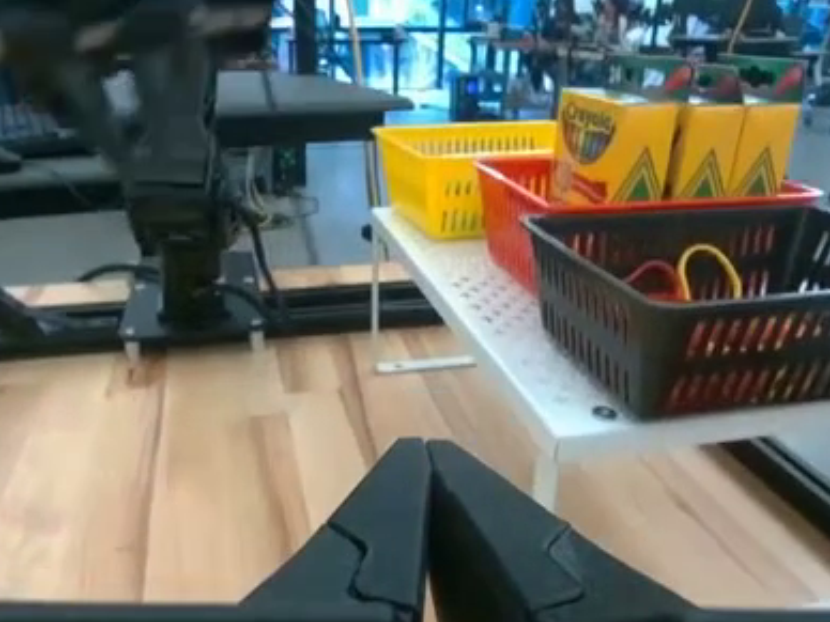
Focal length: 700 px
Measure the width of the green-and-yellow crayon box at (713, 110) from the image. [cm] Maybe 3.0 centimetres.
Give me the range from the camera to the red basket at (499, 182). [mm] Around 371 millimetres.
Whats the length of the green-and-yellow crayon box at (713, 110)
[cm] That's around 6.1 centimetres.
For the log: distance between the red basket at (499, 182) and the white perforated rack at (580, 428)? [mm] Somewhere around 167 millimetres.
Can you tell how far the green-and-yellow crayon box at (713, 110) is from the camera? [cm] Approximately 32.4 centimetres.
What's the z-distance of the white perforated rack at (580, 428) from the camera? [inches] 10.0 inches from the camera.
